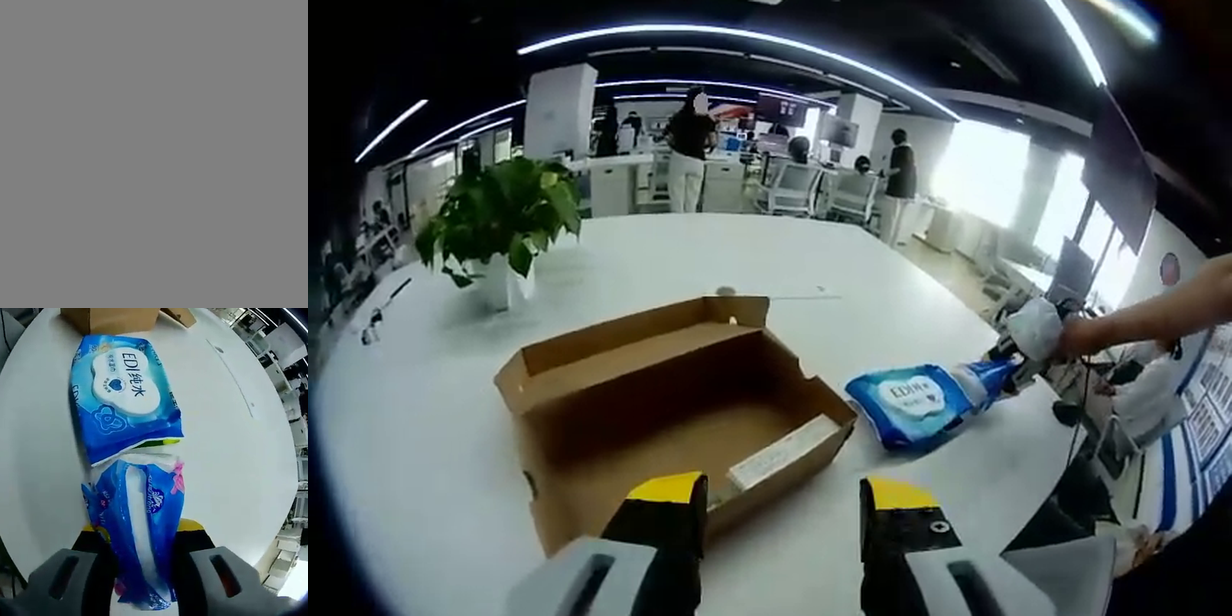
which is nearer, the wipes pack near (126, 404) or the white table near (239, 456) In the comparison between the wipes pack near (126, 404) and the white table near (239, 456), the closer to the camera is the wipes pack.
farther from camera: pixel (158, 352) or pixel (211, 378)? Depth comparison of pixel (158, 352) and pixel (211, 378): the farther is pixel (211, 378).
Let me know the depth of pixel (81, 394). Measured from the camera, pixel (81, 394) is 4.3 inches away.
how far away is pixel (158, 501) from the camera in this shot Pixel (158, 501) has a depth from the camera of 3.3 inches.
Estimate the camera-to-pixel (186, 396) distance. The z-distance from the camera to pixel (186, 396) is 7.8 inches.
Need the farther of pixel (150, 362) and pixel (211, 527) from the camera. Of pixel (150, 362) and pixel (211, 527), the more remote from the camera is pixel (211, 527).
